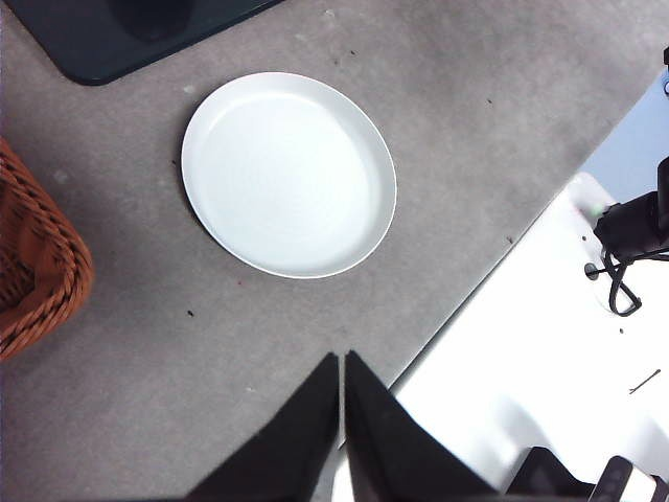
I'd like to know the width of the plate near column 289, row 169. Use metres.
Maybe 0.186 m.
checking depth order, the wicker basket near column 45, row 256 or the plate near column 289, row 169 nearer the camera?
Pretty sure it's the wicker basket.
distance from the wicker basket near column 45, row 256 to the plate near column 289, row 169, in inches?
approx 7.8 in
